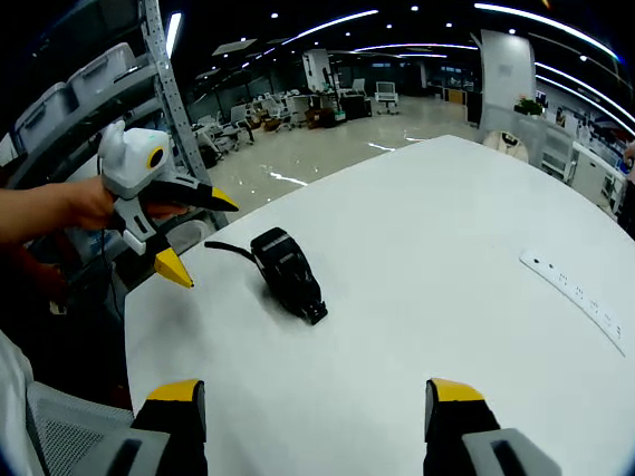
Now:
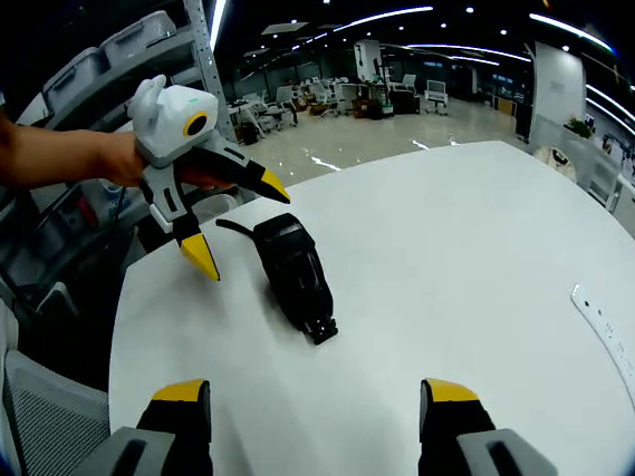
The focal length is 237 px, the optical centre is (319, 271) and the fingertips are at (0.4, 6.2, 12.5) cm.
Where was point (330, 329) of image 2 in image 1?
[322, 310]
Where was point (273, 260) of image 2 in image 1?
[272, 263]
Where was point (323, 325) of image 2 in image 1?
[316, 309]
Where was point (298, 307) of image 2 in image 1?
[293, 298]
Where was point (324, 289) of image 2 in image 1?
[312, 280]
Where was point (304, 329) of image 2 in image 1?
[301, 314]
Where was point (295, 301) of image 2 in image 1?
[290, 294]
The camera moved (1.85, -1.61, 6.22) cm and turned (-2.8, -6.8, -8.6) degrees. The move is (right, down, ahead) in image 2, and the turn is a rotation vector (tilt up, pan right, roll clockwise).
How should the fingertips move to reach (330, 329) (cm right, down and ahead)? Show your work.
Same point in image 1: (322, 310)
Lens distortion: small
Without the rotation = (322, 310) rotated by (2.8, 6.8, 8.6) degrees = (345, 301)
Disparity in y = 301 - 329 = -28 px
Pixels from centre = 301 - 271 = 30 px
Depth = (focal length * move down - pixels from centre * move ahead) / disparity = (237 * (-1.61) - 30 * 6.22) / (-28) = (-381.57 - 186.6) / (-28) = -568.17 / (-28) = 20.3 cm
Right of the camera = (x - centre x) * depth / focal length = (330 - 319) * 20.3 / 237 = 0.9 cm
Down from the camera = (y - centre y) * depth / focal length = (329 - 271) * 20.3 / 237 = 5.0 cm
Offset = (right, down, depth) - fingertips = (0.9, 5.0, 20.3) - (0.4, 6.2, 12.5) = (0.5, -1.2, 7.8) cm
Between the fingers? no
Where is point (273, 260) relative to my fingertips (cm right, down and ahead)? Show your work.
Same point in image 1: (272, 263)
Lens distortion: small
Without the rotation = (272, 263) rotated by (2.8, 6.8, 8.6) degrees = (303, 247)
Disparity in x = 303 - 273 = 30 px
Pixels from centre = 303 - 319 = -16 px
Depth = (focal length * move right - pixels from centre * move ahead) / disparity = (237 * 1.85 - (-16) * 6.22) / 30 = (438.45 - (-99.52)) / 30 = 537.97 / 30 = 17.9 cm
Right of the camera = (x - centre x) * depth / focal length = (273 - 319) * 17.9 / 237 = -3.5 cm
Down from the camera = (y - centre y) * depth / focal length = (260 - 271) * 17.9 / 237 = -0.8 cm
Offset = (right, down, depth) - fingertips = (-3.5, -0.8, 17.9) - (0.4, 6.2, 12.5) = (-3.9, -7.0, 5.4) cm
Between the fingers? no
